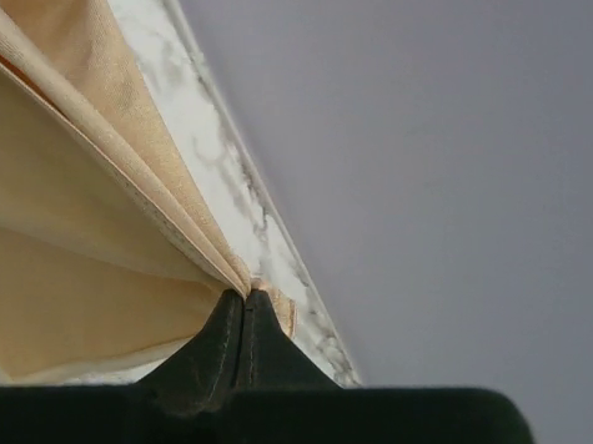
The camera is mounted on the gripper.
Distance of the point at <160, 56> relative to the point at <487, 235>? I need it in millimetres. Looks like 316 millimeters.
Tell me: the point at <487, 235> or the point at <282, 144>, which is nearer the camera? the point at <487, 235>
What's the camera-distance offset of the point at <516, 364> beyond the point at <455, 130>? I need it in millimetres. About 68 millimeters further away.
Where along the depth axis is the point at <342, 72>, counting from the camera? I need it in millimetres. Maybe 395 millimeters.
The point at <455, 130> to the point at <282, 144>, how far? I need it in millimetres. About 170 millimeters, straight-line.
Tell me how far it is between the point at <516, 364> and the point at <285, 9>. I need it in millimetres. approx 357 millimeters
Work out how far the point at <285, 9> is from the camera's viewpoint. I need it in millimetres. I'd say 399 millimeters.
